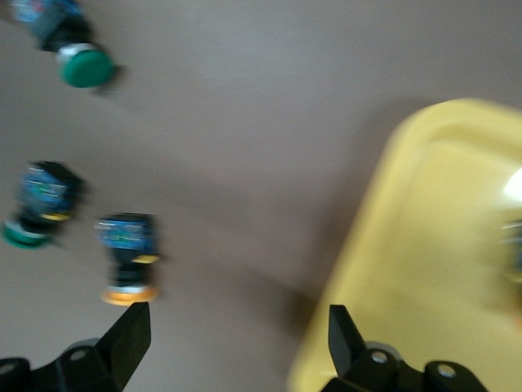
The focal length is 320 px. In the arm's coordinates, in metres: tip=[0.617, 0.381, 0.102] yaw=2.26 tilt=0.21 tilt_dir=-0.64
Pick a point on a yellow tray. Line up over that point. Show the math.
Yellow tray: at (422, 289)
Where the gripper would land: (273, 249)
Gap right in the picture ~ 0.115 m
Gap up in the picture ~ -0.025 m
Picture right, in the arm's axes = (cos(yaw), sin(yaw)) = (cos(2.26), sin(2.26)) = (-0.636, 0.772)
Picture up, in the arm's axes = (-sin(yaw), cos(yaw)) = (-0.772, -0.636)
Move = gap right * picture right + gap up * picture up = 0.115 * (-0.636, 0.772) + (-0.025) * (-0.772, -0.636) = (-0.054, 0.105) m
Target = tip + move = (0.617, 0.381) + (-0.054, 0.105) = (0.563, 0.486) m
Distance to move = sqrt((-0.054)**2 + 0.105**2) = 0.118 m
Lined up before the move (within 0.02 m)? 0.118 >= 0.02, so no
